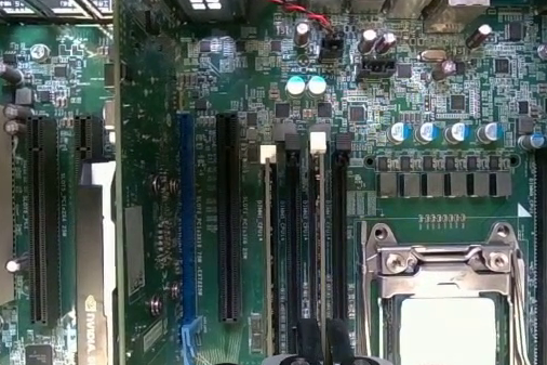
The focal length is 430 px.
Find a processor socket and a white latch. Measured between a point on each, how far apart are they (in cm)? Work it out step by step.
Processor socket: at (447, 316), depth ≈ 18.7 cm
White latch: at (318, 141), depth ≈ 17.3 cm
Difference in the image plane ≈ 9.5 cm
Depth difference = 18.7 − 17.3 = 1.4 cm
Total distance = √(difference in the image plane² + depth difference²) = √(9.5² + 1.4²) = 9.6 cm
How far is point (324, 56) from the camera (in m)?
0.19
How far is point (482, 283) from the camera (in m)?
0.19
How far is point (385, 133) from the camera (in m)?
0.19
